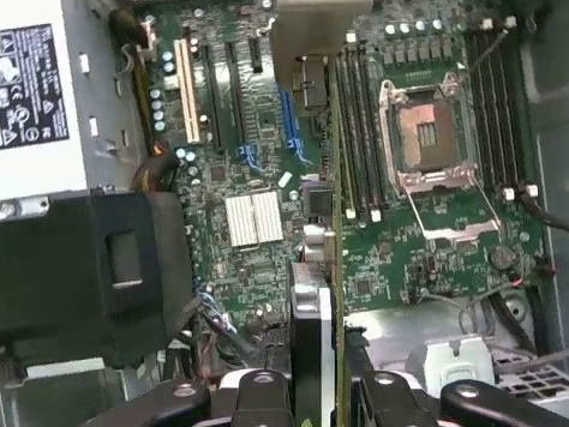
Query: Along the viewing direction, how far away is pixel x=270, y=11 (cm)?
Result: Approx. 39.8 cm.
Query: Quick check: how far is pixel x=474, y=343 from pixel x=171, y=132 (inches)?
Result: Approx. 11.3 in.
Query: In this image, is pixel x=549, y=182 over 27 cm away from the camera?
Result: Yes.
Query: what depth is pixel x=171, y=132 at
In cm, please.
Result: Approx. 39.7 cm.
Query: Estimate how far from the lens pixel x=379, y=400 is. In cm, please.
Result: Approx. 9.7 cm.
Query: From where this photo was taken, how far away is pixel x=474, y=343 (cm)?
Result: Approx. 32.9 cm.
